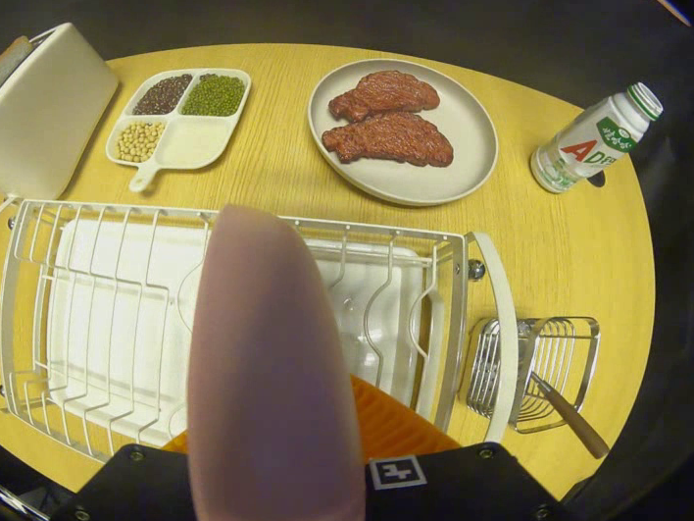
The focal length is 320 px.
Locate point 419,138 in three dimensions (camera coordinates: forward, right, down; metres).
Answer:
(0.310, 0.078, -0.145)

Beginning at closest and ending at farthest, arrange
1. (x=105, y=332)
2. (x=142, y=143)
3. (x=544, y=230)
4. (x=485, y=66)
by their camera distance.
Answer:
(x=105, y=332) → (x=142, y=143) → (x=544, y=230) → (x=485, y=66)

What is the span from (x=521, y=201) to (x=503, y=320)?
24.5 centimetres

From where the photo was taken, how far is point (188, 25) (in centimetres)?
31.4

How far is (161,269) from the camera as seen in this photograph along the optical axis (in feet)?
0.88

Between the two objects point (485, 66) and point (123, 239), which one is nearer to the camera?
point (123, 239)

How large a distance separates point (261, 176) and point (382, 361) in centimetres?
23.4

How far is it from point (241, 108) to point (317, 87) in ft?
0.30

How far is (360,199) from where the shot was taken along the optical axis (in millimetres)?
309

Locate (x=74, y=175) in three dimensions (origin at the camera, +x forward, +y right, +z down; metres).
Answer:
(0.288, -0.345, -0.125)

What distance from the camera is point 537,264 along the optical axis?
0.32 metres

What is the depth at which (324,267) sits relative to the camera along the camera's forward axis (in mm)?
279

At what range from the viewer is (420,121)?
31.4 cm

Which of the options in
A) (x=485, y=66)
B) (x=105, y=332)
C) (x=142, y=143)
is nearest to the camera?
(x=105, y=332)

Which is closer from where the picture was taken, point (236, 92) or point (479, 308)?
point (479, 308)

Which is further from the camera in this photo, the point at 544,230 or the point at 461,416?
the point at 544,230

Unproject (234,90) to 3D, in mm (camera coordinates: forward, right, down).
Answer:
(323, -132, -238)

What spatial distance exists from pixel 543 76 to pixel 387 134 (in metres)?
0.35

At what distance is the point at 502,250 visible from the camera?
0.31m

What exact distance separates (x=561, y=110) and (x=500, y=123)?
0.18 metres

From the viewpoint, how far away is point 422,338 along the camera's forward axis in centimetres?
27.4

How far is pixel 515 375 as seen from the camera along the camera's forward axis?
0.14 metres

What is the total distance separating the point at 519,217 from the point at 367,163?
186mm
